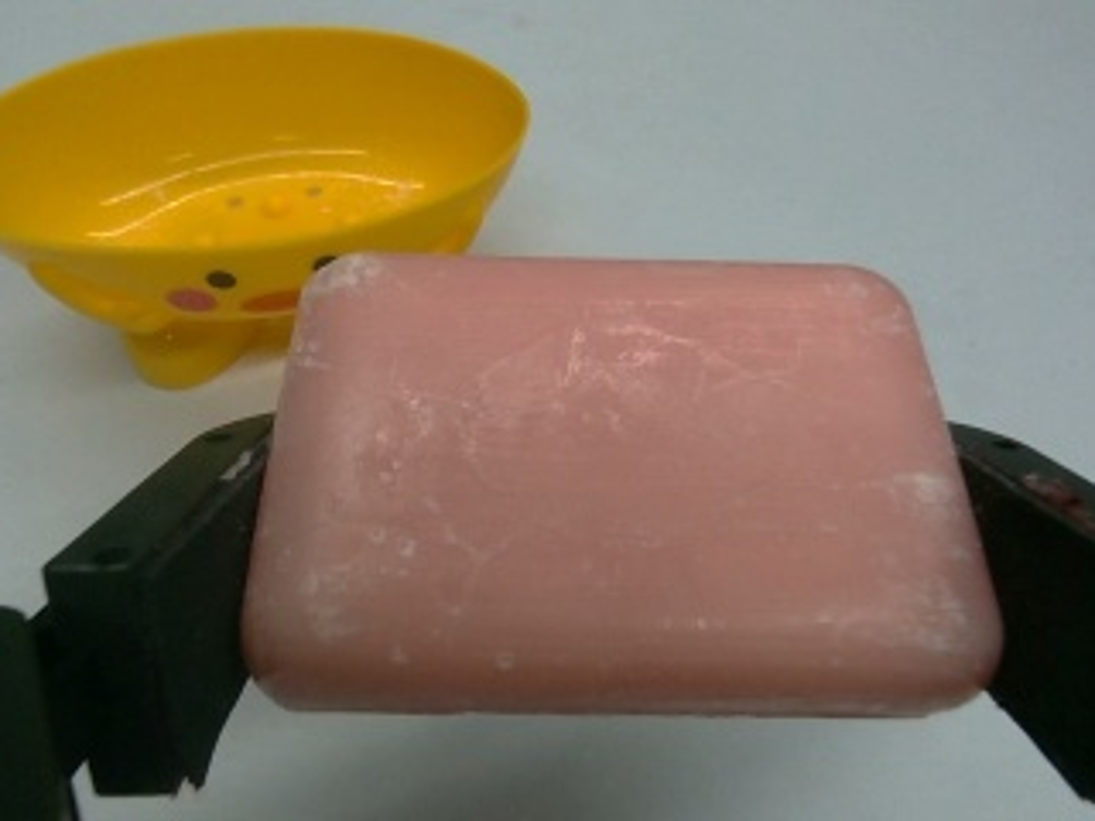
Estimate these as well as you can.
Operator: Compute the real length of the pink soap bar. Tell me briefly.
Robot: It comes to about 0.071 m.
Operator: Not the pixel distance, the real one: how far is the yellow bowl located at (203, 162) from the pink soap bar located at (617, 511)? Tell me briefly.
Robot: That's roughly 0.169 m.
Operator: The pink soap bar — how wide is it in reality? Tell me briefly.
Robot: The pink soap bar: about 0.048 m.
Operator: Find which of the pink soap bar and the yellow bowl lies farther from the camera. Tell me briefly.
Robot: I'd go with the yellow bowl.
